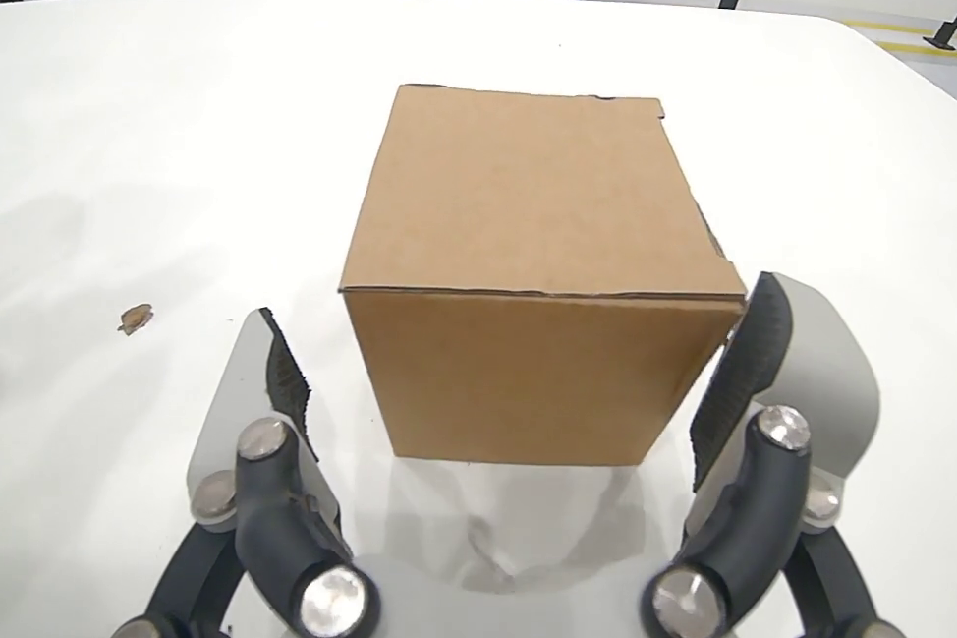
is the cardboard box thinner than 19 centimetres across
Yes.
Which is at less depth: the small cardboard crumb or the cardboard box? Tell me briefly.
The cardboard box.
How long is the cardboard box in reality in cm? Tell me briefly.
I'd put the cardboard box at 11.1 centimetres.
